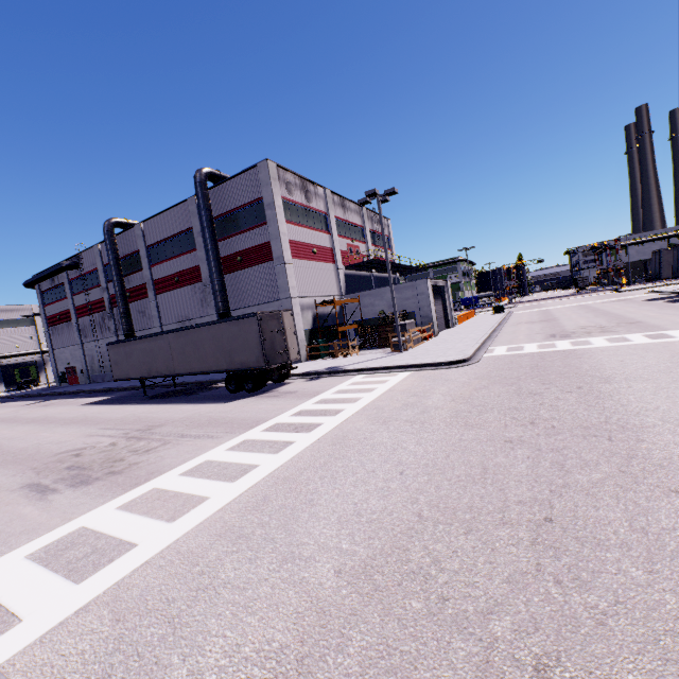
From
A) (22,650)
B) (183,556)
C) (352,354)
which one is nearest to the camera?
(22,650)

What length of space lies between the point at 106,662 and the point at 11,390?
75539mm

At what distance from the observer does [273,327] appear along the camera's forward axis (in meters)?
16.9

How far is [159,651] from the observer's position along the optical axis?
11.2 ft

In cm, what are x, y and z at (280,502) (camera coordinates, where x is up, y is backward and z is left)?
(-286, -595, 103)

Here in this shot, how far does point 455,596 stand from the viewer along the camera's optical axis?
11.4 feet

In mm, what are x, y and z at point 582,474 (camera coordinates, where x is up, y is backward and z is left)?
(-2103, -5277, -3785)

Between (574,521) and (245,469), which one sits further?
(245,469)

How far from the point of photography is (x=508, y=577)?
3.60m

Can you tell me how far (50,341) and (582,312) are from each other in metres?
62.2

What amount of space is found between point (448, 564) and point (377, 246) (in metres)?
40.0

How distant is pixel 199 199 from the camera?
25.8 meters

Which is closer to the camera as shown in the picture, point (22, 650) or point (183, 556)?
point (22, 650)

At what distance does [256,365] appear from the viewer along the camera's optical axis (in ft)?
55.7

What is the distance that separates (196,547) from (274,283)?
875 inches

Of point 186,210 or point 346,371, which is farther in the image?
point 186,210

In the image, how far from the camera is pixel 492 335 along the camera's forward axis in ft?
79.4

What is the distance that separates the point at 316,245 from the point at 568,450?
26023 mm

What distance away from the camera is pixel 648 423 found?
21.8ft

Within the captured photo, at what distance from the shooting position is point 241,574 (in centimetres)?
432

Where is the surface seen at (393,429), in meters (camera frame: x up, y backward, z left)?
(-2.30, -8.70, -1.37)

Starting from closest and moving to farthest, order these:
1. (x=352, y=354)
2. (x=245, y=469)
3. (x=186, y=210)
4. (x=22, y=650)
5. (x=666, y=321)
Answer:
(x=22, y=650), (x=245, y=469), (x=666, y=321), (x=352, y=354), (x=186, y=210)

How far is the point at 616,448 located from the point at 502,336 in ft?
61.2
